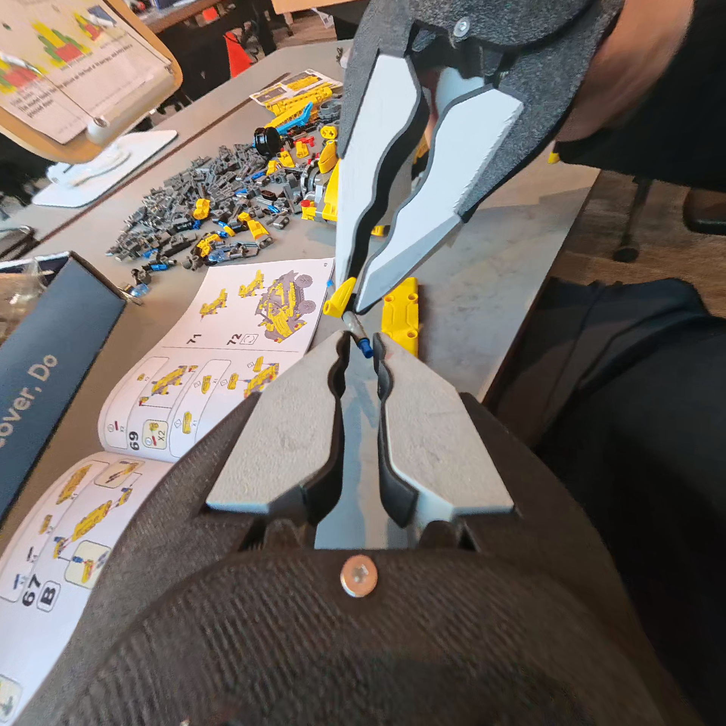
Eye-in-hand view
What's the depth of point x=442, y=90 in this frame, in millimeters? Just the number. 138
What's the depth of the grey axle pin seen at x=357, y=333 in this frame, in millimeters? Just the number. 147
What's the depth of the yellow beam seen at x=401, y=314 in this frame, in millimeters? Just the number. 206
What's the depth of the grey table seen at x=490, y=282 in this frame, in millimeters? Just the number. 213
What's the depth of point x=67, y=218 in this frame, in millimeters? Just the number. 438
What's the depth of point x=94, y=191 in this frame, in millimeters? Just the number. 467
